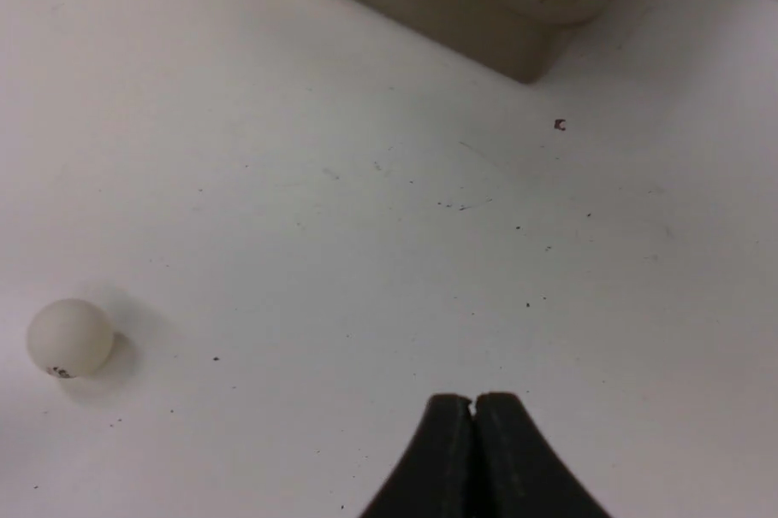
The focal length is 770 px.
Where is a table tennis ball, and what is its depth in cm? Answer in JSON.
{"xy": [71, 332], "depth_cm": 39.8}
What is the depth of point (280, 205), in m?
0.481
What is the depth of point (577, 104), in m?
0.536
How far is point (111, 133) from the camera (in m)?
0.498
